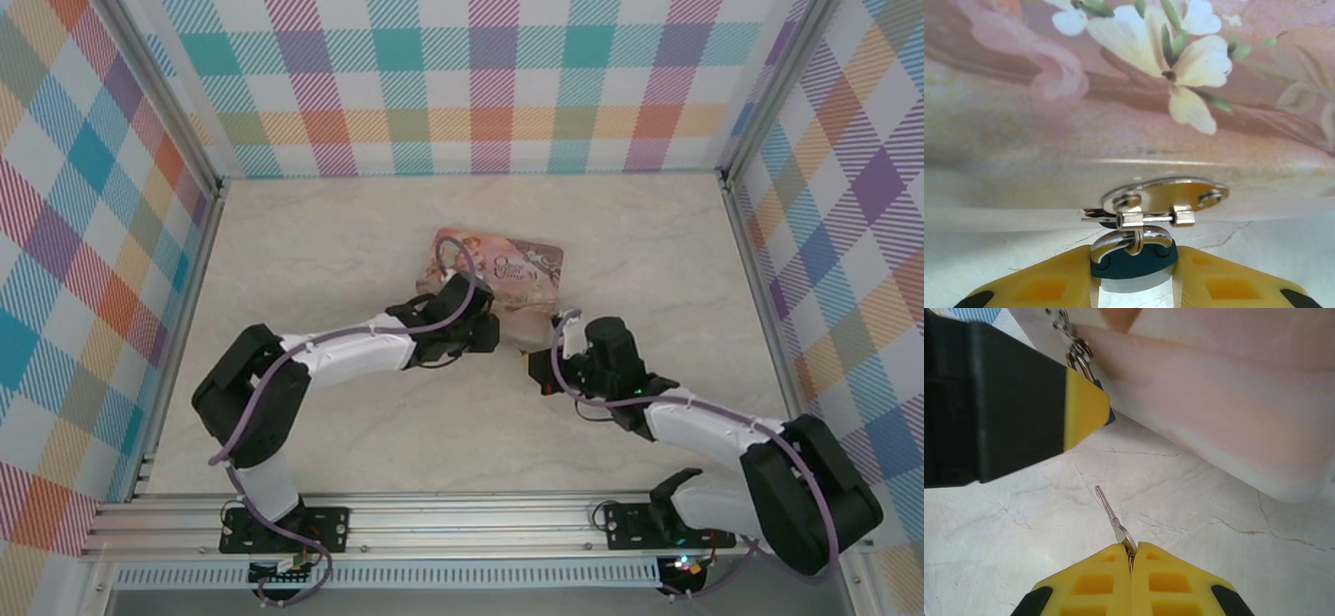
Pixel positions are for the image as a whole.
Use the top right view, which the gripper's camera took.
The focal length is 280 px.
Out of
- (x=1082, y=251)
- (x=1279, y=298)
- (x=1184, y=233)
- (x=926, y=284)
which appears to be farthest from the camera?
(x=1184, y=233)

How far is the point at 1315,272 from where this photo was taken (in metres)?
0.204

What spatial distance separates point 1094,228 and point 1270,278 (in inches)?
4.07

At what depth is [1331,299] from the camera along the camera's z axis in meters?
0.205

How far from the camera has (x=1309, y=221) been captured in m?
0.208

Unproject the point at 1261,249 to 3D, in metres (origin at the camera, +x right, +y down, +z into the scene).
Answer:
(0.091, 0.066, 0.191)

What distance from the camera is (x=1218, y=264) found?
7.5 centimetres

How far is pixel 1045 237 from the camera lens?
14.9 cm

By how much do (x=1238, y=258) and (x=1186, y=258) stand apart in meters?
0.126

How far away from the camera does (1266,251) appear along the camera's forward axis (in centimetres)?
19.2

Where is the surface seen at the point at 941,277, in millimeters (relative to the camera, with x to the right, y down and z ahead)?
(-88, 58, 132)

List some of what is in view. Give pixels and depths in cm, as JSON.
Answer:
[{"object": "padlock", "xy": [1131, 262], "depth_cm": 7.7}]

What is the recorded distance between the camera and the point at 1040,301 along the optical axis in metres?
0.060

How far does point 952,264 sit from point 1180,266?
0.116 m

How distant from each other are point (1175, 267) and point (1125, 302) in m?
0.093

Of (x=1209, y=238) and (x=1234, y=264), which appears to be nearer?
(x=1234, y=264)

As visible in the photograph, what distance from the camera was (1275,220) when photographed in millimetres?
198

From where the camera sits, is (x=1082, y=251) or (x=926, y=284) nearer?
(x=1082, y=251)
